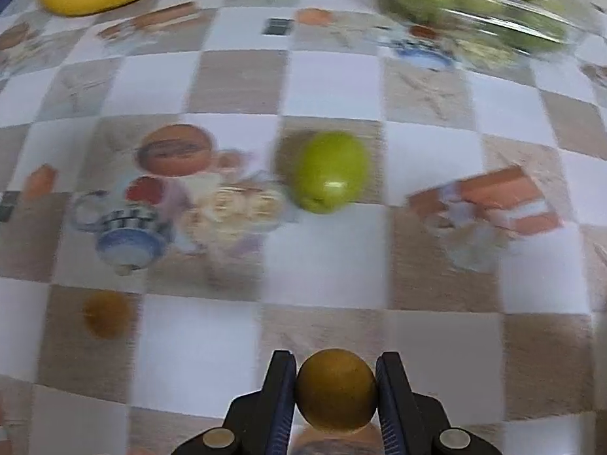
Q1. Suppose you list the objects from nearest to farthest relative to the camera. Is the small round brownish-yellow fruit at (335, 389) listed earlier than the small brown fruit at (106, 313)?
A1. yes

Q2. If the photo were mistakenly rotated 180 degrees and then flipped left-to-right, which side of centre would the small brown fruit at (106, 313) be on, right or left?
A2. left

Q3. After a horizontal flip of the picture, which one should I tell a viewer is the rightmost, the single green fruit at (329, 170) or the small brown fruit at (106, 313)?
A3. the small brown fruit

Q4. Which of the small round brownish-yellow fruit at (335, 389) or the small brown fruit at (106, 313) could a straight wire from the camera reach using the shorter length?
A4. the small round brownish-yellow fruit

